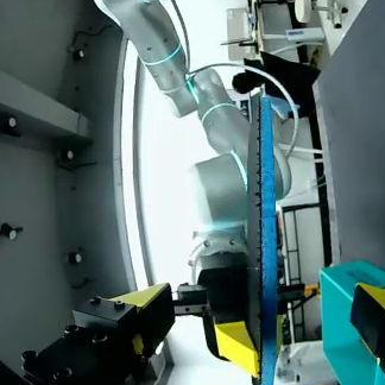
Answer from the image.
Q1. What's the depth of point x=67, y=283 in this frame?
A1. 2.752 meters

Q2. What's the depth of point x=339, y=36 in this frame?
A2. 1.862 meters

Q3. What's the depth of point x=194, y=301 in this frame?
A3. 0.216 meters

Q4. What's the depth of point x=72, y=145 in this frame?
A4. 3.151 meters

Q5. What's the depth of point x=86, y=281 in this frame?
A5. 3.151 meters

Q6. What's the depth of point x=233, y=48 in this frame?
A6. 2.991 meters

